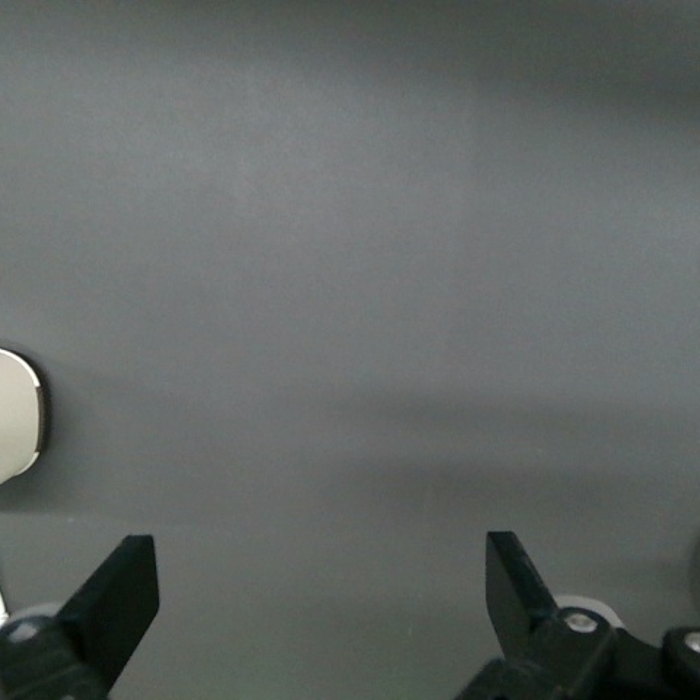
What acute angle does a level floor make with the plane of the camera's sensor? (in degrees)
10 deg

